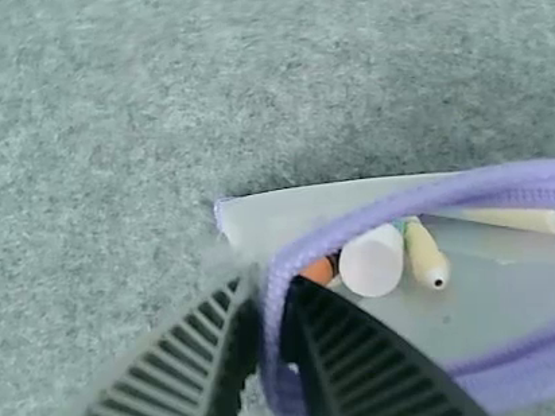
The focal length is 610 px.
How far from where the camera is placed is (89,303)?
312 millimetres

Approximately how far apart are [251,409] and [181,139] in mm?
144

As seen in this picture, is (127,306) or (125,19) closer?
(127,306)

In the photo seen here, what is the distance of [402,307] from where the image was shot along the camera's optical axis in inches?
11.25

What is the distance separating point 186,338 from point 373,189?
218 mm

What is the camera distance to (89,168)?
32.7 cm

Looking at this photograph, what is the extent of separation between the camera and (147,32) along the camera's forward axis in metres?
0.344

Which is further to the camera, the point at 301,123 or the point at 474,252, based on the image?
the point at 301,123

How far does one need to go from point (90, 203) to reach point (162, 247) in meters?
0.044

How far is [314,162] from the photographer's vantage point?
1.072 feet

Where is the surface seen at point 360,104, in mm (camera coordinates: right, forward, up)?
(46, 334, 58)

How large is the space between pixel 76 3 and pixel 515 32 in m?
0.252

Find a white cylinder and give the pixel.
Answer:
(371, 260)

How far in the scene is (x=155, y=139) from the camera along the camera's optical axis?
0.330 metres

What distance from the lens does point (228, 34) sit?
1.127 feet

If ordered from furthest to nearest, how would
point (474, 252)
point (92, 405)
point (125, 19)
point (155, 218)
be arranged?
1. point (125, 19)
2. point (155, 218)
3. point (474, 252)
4. point (92, 405)

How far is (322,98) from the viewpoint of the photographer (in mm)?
335

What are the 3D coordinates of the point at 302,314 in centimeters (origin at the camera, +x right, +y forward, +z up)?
(0.5, 12.1, -2.1)
